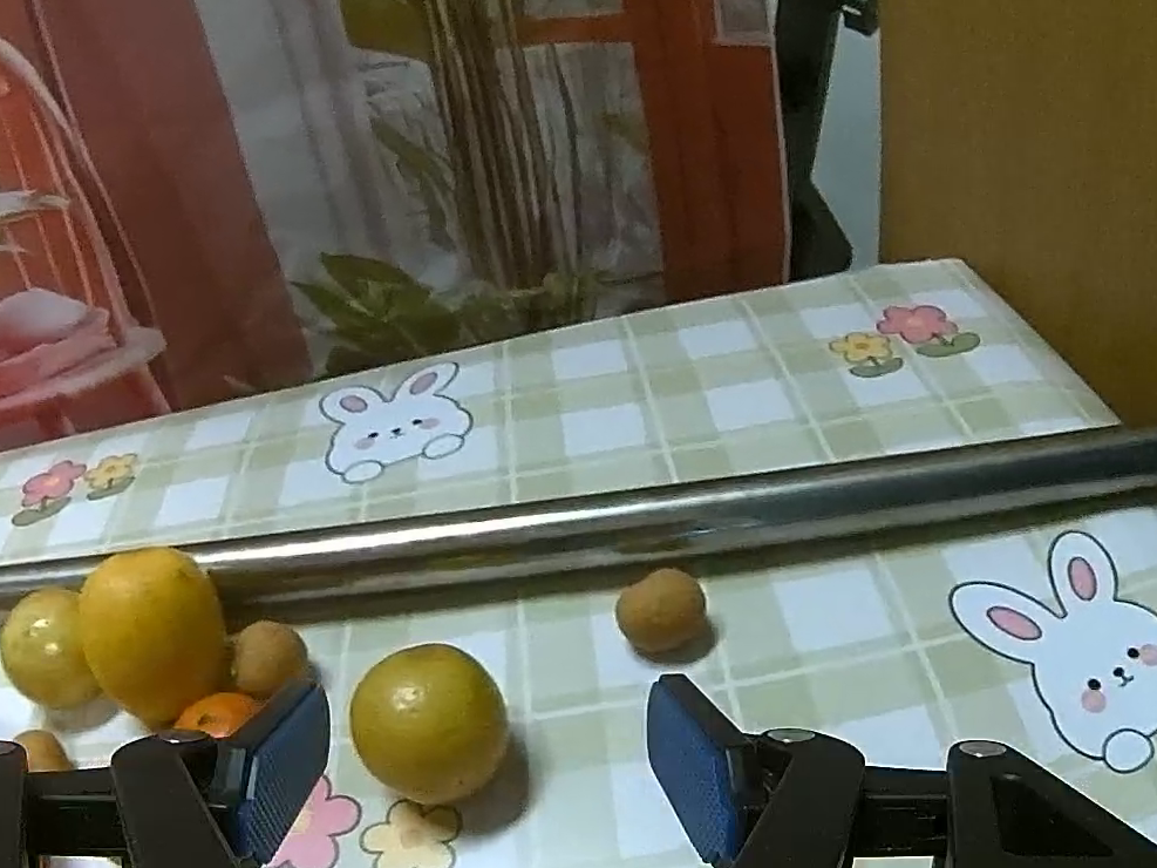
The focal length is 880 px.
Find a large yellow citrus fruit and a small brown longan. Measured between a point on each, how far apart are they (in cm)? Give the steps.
Large yellow citrus fruit: pixel (154, 641), depth ≈ 28.2 cm
Small brown longan: pixel (661, 614), depth ≈ 27.8 cm
Offset across the image ≈ 17.1 cm
Depth offset = 28.2 - 27.8 = 0.4 cm
Distance = √(offset across the image² + depth offset²) = √(17.1² + 0.4²) = 17.1 cm
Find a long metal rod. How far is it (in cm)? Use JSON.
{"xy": [675, 523], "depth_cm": 30.3}
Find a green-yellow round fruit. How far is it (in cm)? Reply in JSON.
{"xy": [43, 662], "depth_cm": 30.2}
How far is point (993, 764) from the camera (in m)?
0.080
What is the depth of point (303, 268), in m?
0.646
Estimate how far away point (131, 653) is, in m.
0.281
